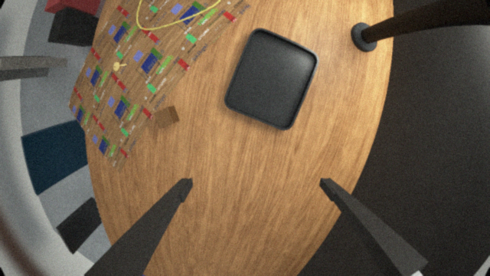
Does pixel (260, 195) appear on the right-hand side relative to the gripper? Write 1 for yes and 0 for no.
1
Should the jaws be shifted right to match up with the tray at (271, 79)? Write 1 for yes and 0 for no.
1
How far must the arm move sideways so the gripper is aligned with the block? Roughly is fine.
20 centimetres left
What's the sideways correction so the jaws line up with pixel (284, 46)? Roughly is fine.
9 centimetres right
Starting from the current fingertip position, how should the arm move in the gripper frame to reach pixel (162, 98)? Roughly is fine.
23 centimetres left, 7 centimetres up, 31 centimetres forward
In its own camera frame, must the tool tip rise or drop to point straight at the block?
up
